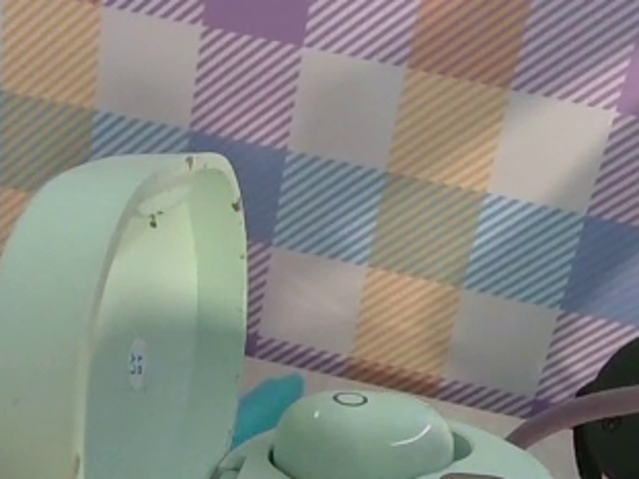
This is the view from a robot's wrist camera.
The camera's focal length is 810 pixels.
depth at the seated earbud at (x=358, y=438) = 8.4 centimeters
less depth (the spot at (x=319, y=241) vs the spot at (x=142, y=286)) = the spot at (x=142, y=286)
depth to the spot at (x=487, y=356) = 72.5 centimeters
